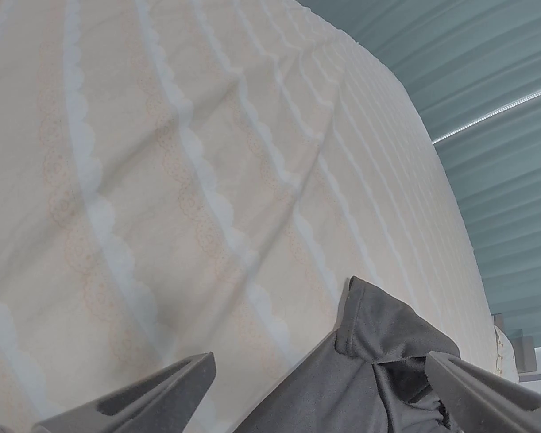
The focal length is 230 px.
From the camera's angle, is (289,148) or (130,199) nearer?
(130,199)

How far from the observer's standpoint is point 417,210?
0.427 meters

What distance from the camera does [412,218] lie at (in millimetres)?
391

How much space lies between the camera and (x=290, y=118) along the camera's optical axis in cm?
25.6

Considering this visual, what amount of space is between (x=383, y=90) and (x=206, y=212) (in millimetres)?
727

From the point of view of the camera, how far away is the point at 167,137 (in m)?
0.164

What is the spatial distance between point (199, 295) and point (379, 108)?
57.6 cm

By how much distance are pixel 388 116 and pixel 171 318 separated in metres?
0.634

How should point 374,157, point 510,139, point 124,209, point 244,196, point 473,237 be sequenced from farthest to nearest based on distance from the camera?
point 473,237
point 510,139
point 374,157
point 244,196
point 124,209

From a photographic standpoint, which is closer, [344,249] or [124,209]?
[124,209]

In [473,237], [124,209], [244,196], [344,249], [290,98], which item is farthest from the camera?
[473,237]

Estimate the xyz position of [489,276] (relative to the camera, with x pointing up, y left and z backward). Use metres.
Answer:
(-0.360, -1.428, -1.035)

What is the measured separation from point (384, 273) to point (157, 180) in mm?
268

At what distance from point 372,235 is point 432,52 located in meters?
1.527

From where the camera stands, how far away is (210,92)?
0.199 m

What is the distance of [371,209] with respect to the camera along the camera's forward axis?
29.8 centimetres

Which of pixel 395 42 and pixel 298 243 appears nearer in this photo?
pixel 298 243

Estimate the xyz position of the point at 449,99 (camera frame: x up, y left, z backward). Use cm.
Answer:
(74.5, -101.5, -103.9)

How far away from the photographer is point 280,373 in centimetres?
14.4

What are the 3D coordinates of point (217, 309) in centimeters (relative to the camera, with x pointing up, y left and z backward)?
(-5.8, 3.6, -13.9)

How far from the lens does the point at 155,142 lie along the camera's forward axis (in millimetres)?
157

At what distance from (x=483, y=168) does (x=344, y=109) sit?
1.273m

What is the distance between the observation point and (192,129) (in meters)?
0.178
